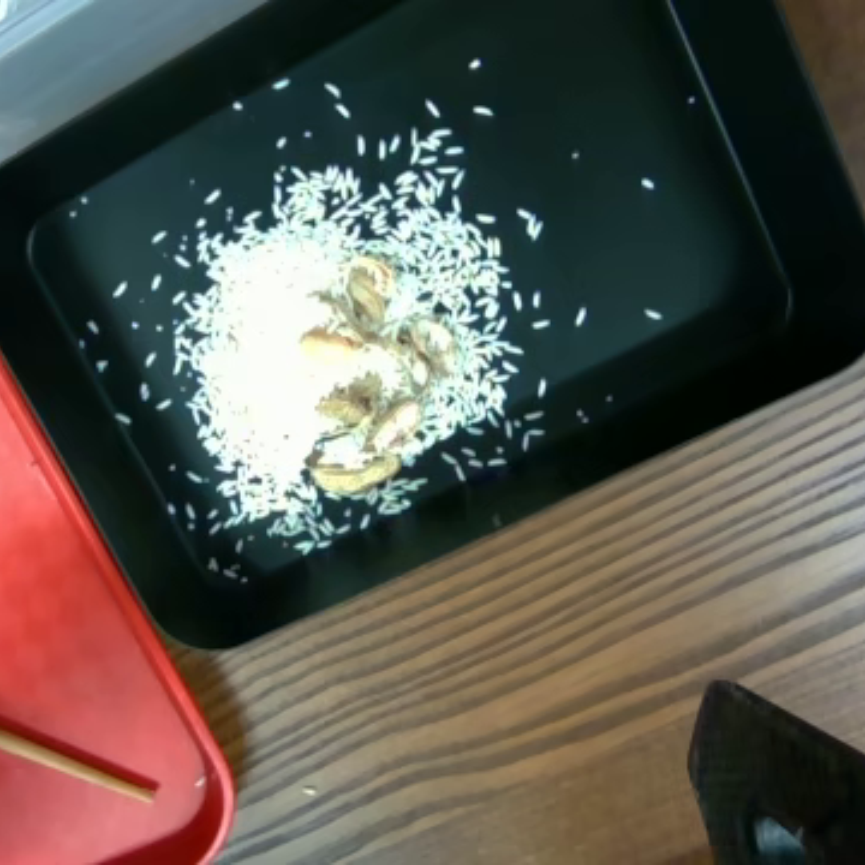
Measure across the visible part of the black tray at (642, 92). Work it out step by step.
Real size: about 27.2 cm
Edge pixels: (44, 423), (804, 69)
Size in pixels = sqrt((804 - 44)^2 + (423 - 69)^2) = 838 px
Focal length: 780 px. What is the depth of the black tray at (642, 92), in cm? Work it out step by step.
Distance = focal length * real size / size in pixels = 780 * 27.2 / 838 = 25.3 cm
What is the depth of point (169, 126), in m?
0.279
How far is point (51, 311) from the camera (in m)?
0.302
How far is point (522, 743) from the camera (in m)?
0.322
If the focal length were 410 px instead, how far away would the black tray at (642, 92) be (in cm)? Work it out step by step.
Distance = focal length * real size / size in pixels = 410 * 27.2 / 838 = 13.3 cm
